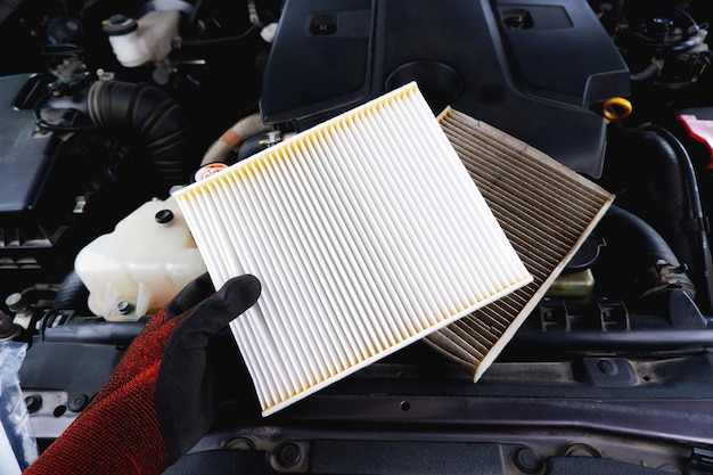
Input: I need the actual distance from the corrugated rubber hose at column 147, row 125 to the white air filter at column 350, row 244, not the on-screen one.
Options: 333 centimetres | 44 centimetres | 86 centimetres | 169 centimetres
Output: 44 centimetres
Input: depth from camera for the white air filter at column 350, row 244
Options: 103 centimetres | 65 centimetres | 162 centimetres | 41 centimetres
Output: 41 centimetres
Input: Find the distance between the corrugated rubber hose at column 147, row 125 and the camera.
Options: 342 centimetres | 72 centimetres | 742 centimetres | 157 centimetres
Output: 72 centimetres
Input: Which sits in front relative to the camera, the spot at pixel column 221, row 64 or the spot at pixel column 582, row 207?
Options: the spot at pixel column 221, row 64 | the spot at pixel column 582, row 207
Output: the spot at pixel column 582, row 207
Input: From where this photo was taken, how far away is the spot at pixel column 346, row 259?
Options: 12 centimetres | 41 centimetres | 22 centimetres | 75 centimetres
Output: 41 centimetres
